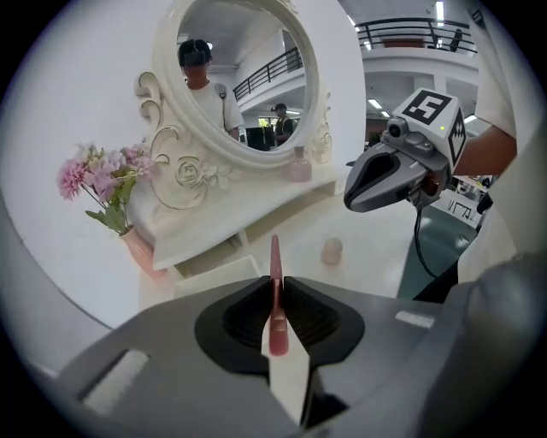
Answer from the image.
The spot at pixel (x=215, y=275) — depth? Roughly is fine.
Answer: 19 cm
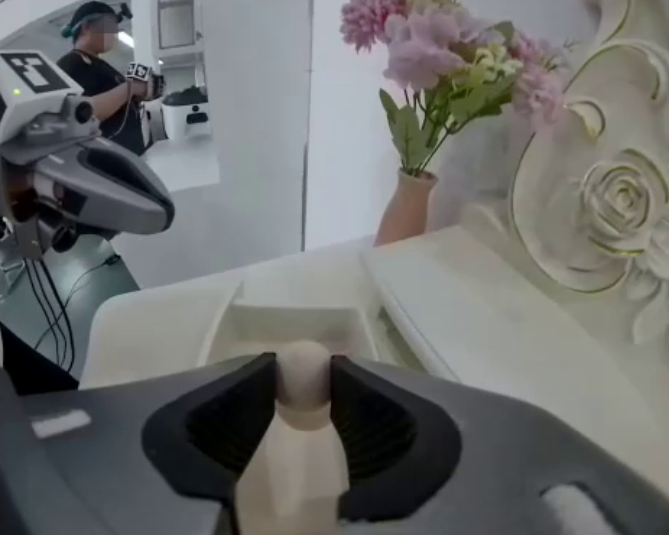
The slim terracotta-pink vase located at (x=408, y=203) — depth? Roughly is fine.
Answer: 22 cm
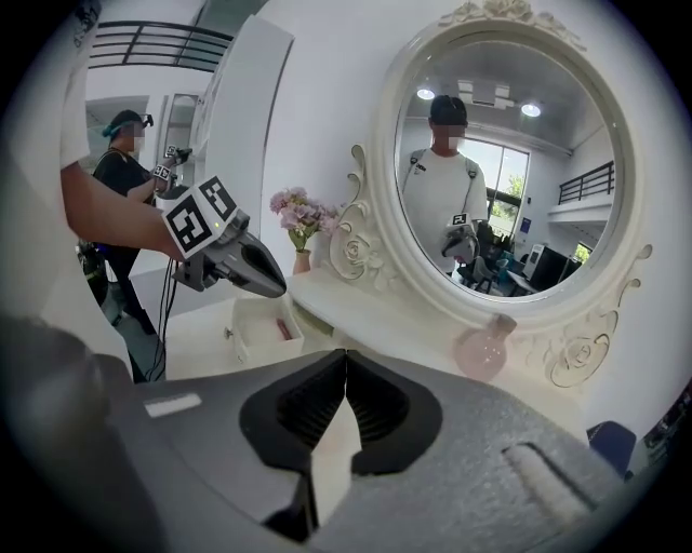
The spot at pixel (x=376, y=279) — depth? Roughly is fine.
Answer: 35 cm
